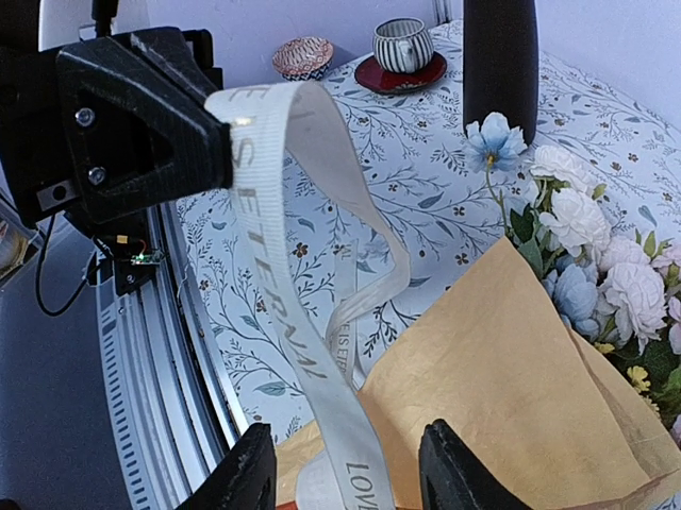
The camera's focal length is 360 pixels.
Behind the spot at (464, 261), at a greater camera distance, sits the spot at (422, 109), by 15.0 cm.
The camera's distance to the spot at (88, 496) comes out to 28.7 cm.
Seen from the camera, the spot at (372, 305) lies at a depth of 33.7 cm.
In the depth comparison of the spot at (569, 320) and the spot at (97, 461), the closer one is the spot at (569, 320).
